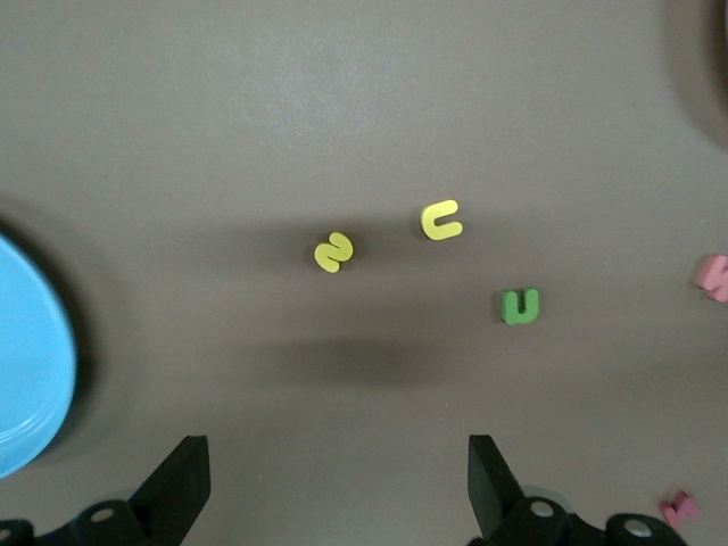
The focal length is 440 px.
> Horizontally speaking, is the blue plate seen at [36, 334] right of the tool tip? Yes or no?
no
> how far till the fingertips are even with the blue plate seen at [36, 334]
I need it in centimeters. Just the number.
11.6
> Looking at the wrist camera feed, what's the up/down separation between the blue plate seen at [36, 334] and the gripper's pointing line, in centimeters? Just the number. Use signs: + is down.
-1.6
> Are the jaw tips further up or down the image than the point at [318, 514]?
up
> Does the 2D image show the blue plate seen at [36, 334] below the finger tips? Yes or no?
no
